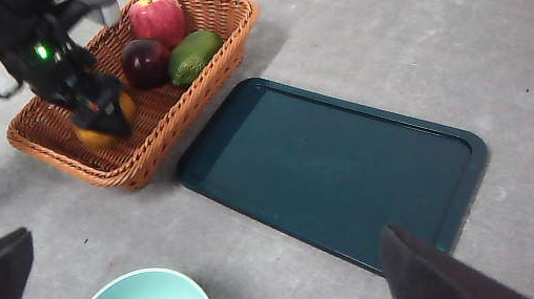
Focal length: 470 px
> What is wider in real life, the dark purple fruit at [144, 61] or the plate at [334, 170]?
the plate
> Judging by the image, which way, down or up, should the plate at [334, 170] go to reach the dark purple fruit at [144, 61]?
up
> With the plate at [334, 170] as the fixed target, is the green fruit at [194, 56] moved down or up in the image?
down
> In this image, would the plate at [334, 170] be right or left of the green fruit at [194, 56]?
right
